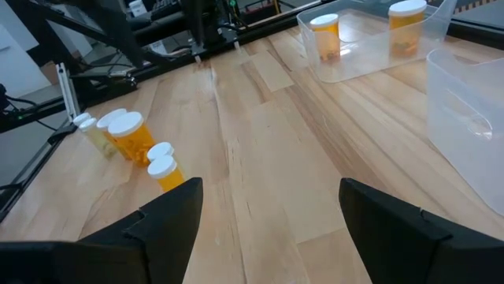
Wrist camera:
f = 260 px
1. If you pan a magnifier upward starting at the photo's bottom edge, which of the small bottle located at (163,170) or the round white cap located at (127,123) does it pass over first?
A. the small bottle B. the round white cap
A. the small bottle
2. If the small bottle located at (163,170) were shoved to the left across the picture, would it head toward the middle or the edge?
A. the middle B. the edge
B. the edge
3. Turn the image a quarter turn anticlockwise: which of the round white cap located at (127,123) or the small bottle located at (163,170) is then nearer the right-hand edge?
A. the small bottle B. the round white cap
A. the small bottle
